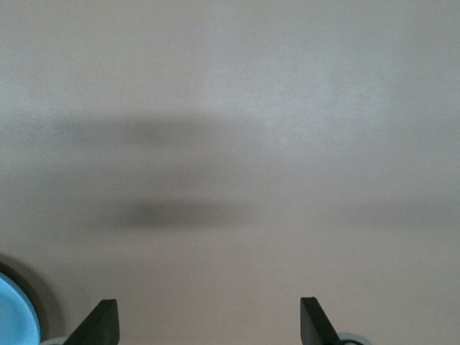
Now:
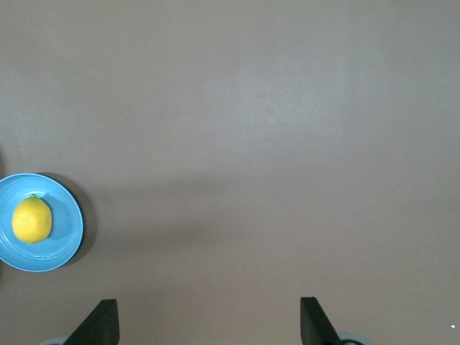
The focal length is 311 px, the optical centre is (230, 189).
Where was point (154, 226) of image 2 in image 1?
[152, 340]
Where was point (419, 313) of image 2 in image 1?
out of view
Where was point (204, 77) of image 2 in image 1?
[256, 124]
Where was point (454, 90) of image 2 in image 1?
out of view
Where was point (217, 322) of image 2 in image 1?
out of view
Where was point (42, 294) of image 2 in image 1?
out of view
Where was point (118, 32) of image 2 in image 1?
[113, 33]
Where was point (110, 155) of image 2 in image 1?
[89, 234]
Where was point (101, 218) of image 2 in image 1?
[71, 323]
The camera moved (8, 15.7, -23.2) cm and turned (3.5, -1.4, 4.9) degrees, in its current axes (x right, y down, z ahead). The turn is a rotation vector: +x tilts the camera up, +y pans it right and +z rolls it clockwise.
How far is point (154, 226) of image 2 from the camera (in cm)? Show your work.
In image 1: (152, 340)
Lens distortion: small
With the camera's turn undone = (152, 340) rotated by (-3.5, 1.4, -4.9) degrees = (172, 369)
Shift in y = 369 - 226 = 143 px
Pixels from centre = 369 - 189 = 180 px
Depth = (focal length × move down - pixels from centre × move ahead) / shift = (311 × 15.7 - 180 × (-23.2)) / 143 = (4882.7 - (-4176)) / 143 = 9058.7 / 143 = 63.3 cm
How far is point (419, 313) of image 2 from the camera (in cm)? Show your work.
In image 1: out of view, so can't triangulate
Estimated depth ≈ 65.6 cm
